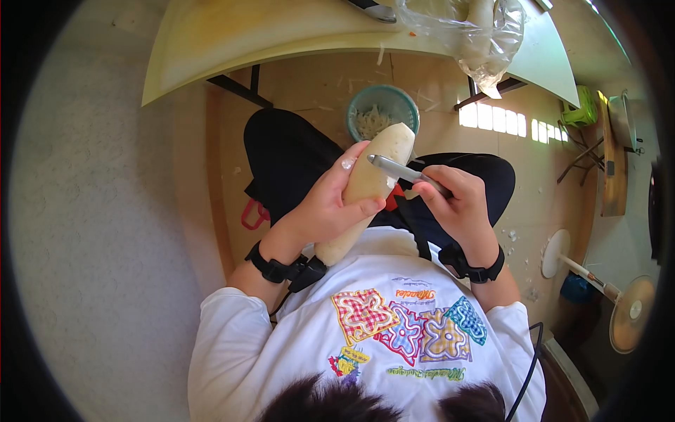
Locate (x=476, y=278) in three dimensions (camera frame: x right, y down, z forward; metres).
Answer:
(0.211, 0.102, 0.264)

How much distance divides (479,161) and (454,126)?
1.716 feet

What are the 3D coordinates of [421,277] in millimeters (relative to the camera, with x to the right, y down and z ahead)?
(125, 97, 289)

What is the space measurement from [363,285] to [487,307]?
222mm

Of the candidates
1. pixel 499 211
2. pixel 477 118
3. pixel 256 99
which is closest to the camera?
pixel 499 211

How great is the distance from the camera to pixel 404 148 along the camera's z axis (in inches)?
8.46

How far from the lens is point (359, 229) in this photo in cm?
27.6

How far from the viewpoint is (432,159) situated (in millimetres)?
718

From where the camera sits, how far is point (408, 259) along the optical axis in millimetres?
324

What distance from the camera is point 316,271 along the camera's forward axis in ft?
0.991

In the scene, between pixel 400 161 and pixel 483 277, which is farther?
pixel 483 277

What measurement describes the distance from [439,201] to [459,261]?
141 mm

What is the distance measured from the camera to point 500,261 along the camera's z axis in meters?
0.245

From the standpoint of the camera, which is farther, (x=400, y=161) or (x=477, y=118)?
(x=477, y=118)

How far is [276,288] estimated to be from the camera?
309 mm

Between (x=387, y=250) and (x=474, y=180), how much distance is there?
0.177m

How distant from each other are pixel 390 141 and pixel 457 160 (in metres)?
0.483

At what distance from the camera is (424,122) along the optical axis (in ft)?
3.021

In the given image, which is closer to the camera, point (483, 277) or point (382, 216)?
point (483, 277)

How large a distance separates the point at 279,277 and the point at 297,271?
29 mm

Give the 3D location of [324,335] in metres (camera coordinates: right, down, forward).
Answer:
(-0.013, 0.125, 0.192)

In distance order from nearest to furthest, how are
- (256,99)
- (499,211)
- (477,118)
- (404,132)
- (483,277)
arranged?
1. (404,132)
2. (483,277)
3. (499,211)
4. (256,99)
5. (477,118)

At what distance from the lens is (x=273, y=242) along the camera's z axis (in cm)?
27.0
